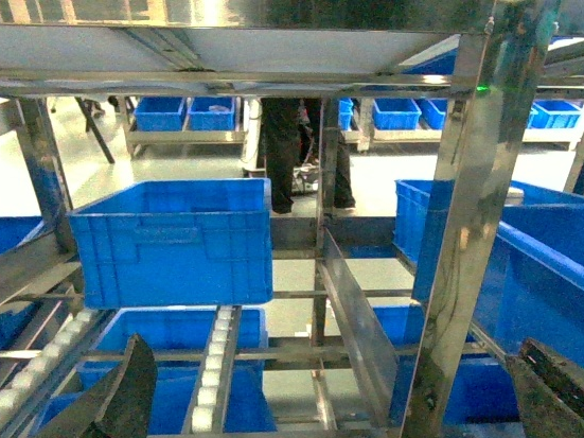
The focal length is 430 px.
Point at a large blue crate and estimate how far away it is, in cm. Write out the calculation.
Pixel: (173, 243)
Edge pixels: (78, 246), (269, 240)
Apparent span = sqrt((269 - 78)^2 + (246 - 240)^2) = 191 px
True span: about 30.1 cm
Distance = focal length * true span / apparent span = 430 * 30.1 / 191 = 67.8 cm
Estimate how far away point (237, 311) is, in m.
0.75
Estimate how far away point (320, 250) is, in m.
1.10
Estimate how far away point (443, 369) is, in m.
0.36
